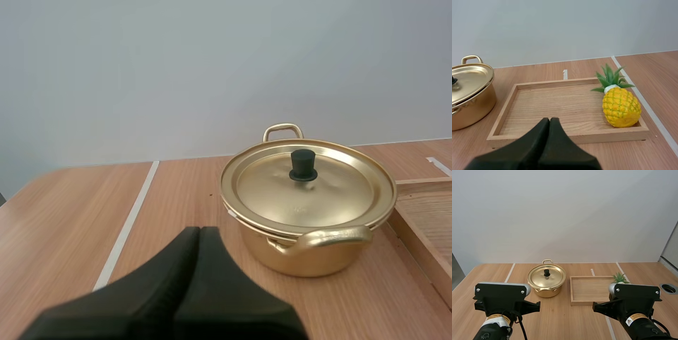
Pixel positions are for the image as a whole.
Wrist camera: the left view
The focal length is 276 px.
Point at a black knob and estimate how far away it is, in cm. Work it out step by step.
Pixel: (304, 164)
Edge pixels: (303, 149), (303, 181)
Size in the image = 181 - 149 = 32 px
Physical size ≈ 3.2 cm
Depth = focal length * physical size / size in the image = 276 * 3.2 / 32 = 27.6 cm
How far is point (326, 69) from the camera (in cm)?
41.1
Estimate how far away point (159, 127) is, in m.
0.467
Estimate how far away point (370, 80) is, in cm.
42.0
